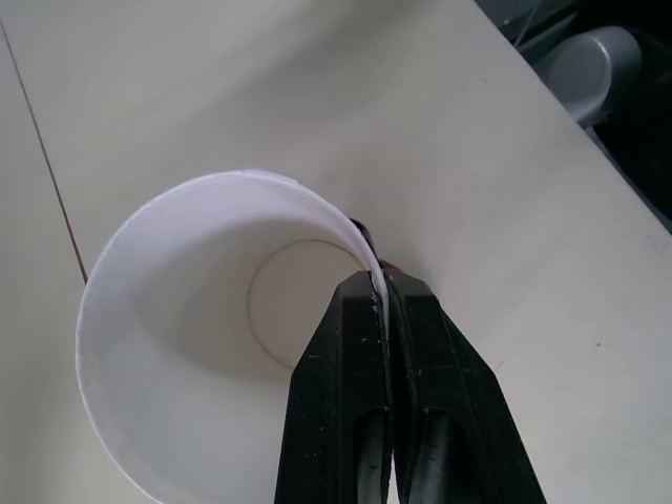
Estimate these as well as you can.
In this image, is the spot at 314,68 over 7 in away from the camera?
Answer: yep
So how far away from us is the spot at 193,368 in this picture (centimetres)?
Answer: Its depth is about 11.6 cm.
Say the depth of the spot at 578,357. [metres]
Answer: Approximately 0.257 m.
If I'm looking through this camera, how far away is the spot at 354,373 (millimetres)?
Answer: 62 mm from the camera.
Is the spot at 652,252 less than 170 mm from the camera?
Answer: nope
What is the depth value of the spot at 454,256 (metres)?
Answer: 0.281 m, roughly.
